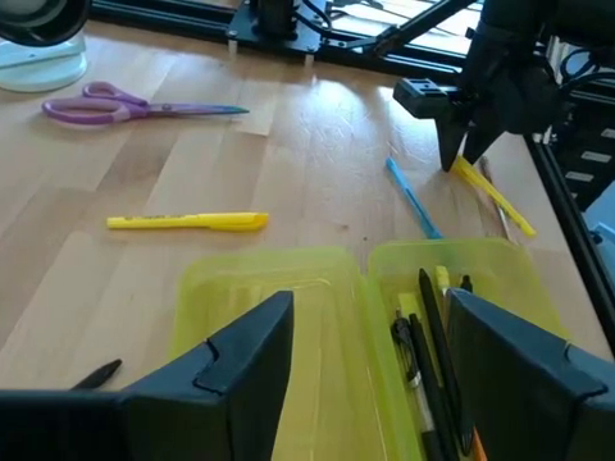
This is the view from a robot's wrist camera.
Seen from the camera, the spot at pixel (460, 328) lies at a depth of 9.1 centimetres.
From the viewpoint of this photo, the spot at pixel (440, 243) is 37.7 centimetres away.
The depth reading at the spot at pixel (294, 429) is 27.4 centimetres.
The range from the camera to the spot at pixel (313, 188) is 42.9 centimetres.
